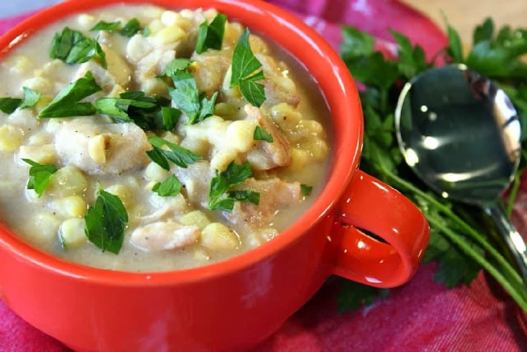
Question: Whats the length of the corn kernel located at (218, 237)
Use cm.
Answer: 1.0 cm

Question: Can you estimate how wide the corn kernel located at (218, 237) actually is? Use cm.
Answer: 0.7 cm

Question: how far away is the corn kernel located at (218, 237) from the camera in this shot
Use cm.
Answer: 24.0 cm

